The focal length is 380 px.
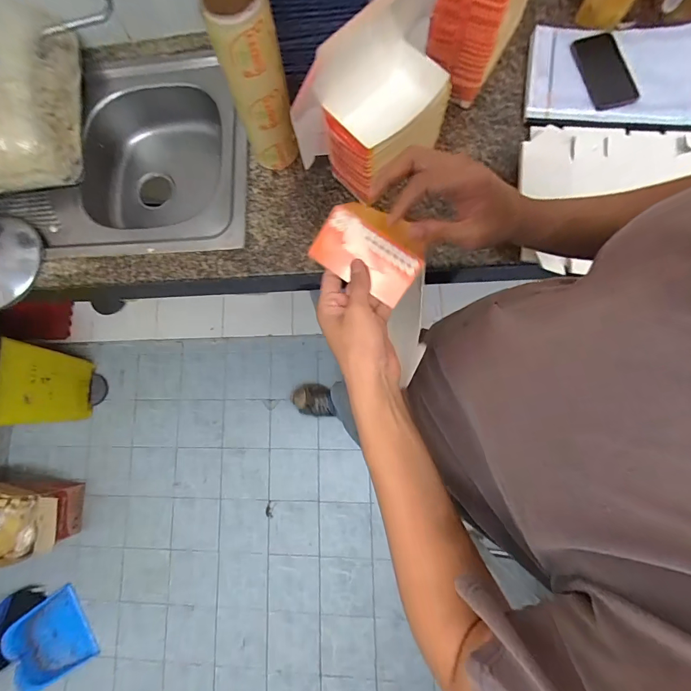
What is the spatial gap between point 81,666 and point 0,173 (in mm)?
1702

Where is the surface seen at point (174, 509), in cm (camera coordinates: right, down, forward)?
(-69.7, 66.3, 145.5)

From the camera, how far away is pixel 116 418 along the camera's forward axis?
147.8 cm

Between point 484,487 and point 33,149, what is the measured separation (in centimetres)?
94.4

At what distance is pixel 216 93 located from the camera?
853 millimetres

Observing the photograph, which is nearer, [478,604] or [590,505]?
[590,505]

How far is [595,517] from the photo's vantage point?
19.1cm

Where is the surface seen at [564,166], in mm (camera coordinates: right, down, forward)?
(402, -334, 759)

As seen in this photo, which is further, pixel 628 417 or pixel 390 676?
pixel 390 676

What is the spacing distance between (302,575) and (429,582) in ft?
4.26

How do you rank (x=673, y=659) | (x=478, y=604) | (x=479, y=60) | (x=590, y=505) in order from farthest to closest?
(x=479, y=60)
(x=478, y=604)
(x=590, y=505)
(x=673, y=659)

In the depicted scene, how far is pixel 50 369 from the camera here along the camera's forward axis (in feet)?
3.99

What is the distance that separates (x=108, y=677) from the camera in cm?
133.3

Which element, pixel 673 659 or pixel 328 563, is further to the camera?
pixel 328 563

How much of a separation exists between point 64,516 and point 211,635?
2.322ft

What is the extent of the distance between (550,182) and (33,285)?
106.4cm

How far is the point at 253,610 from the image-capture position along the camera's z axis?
1391mm

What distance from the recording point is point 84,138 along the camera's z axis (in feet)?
2.66

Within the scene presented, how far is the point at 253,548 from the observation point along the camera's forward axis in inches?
56.38

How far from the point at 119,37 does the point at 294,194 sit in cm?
54.0

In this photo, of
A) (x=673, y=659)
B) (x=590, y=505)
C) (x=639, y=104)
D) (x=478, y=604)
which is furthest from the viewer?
(x=639, y=104)

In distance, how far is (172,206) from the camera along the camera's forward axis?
37.01 inches

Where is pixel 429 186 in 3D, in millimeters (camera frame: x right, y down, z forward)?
(71, -141, 347)
